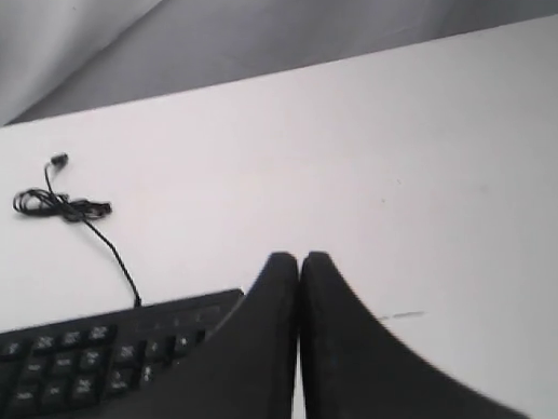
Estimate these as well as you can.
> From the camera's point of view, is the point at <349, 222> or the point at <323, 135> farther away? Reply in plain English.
Ranking the point at <323, 135> and the point at <349, 222> by depth, the farther comes out as the point at <323, 135>.
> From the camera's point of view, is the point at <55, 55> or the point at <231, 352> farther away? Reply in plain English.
Ranking the point at <231, 352> and the point at <55, 55> by depth, the farther comes out as the point at <55, 55>.
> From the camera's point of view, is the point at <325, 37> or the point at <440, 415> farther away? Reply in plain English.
Ranking the point at <440, 415> and the point at <325, 37> by depth, the farther comes out as the point at <325, 37>.
